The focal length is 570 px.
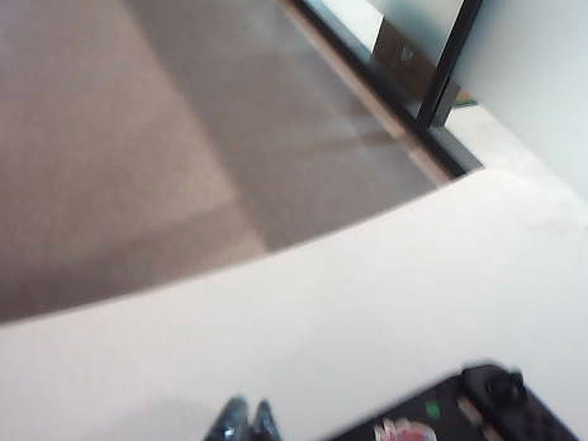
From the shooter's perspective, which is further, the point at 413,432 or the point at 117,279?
the point at 117,279

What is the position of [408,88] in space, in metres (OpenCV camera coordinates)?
(0.394, -0.455, 1.949)

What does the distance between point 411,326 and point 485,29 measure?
50.89 inches

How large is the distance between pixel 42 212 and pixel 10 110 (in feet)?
1.349

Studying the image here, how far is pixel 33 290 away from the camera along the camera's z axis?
1.272m

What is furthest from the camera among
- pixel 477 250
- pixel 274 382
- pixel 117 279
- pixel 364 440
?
pixel 117 279

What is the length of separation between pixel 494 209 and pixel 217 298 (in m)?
0.340

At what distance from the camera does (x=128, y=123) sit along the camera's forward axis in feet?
5.548

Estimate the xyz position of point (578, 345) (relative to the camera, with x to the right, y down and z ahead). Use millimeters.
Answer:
(261, 114, 531)

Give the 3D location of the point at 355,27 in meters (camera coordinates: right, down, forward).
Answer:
(0.235, -0.740, 2.168)

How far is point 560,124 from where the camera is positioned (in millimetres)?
1419

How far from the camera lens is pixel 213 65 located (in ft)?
6.494

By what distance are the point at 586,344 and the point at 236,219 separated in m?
1.068

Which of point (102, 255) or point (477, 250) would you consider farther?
point (102, 255)

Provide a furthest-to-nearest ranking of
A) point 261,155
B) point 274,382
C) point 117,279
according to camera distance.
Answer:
1. point 261,155
2. point 117,279
3. point 274,382

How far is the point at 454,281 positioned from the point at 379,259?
75 millimetres

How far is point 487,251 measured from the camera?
0.598m

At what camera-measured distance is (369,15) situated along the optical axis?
207.4cm

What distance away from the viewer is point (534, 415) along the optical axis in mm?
409

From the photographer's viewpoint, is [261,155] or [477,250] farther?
[261,155]

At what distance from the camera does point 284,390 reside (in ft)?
1.460

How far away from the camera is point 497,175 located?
694 mm

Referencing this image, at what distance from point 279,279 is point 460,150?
56.30 inches
